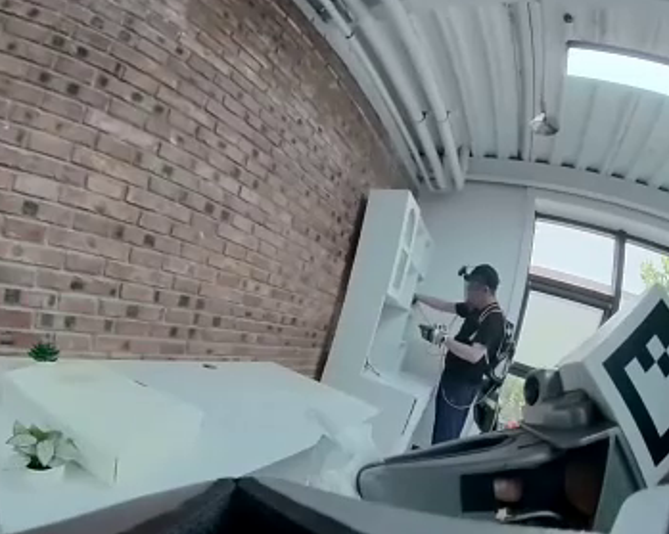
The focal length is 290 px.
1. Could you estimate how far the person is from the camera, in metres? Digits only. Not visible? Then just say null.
1.98
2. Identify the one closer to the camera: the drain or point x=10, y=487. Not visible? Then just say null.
null
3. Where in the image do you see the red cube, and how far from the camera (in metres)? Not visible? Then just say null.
null
